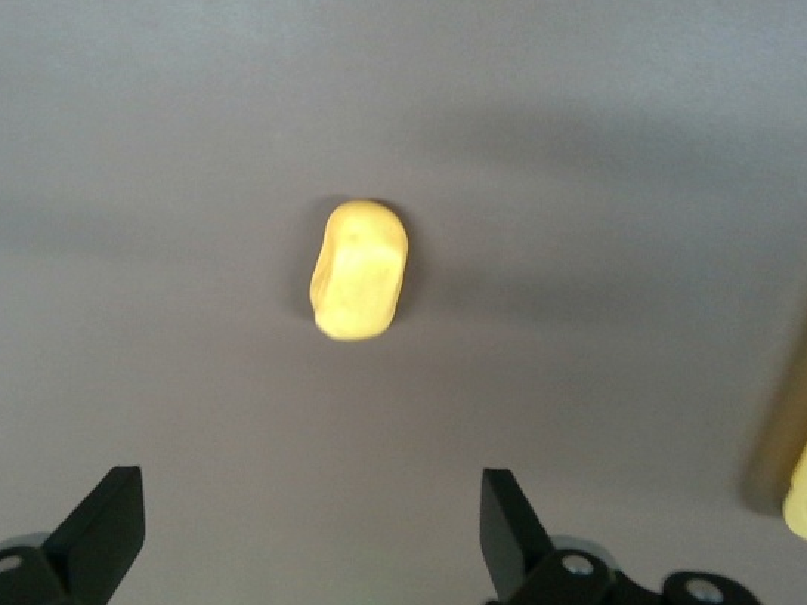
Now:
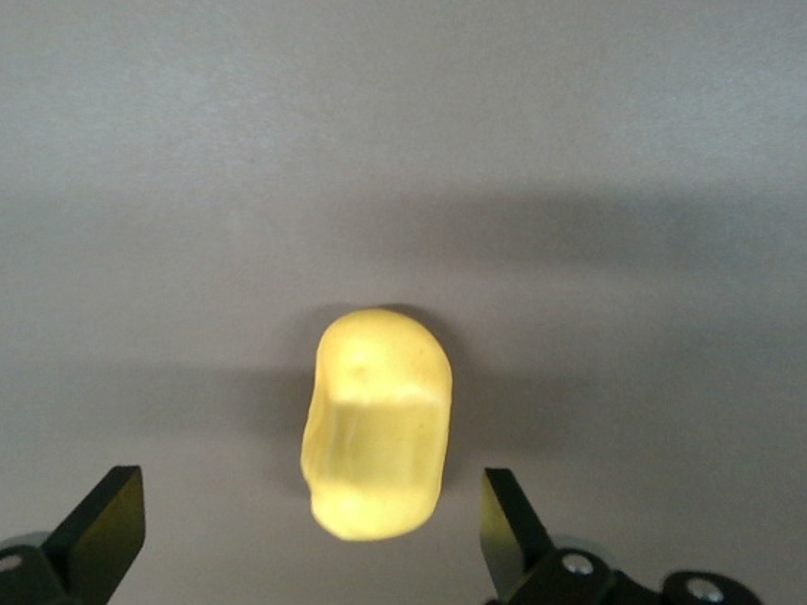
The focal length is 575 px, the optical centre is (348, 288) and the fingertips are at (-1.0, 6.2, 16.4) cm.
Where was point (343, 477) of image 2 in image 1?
[337, 301]
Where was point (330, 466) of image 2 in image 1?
[330, 296]
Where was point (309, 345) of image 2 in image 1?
[318, 223]
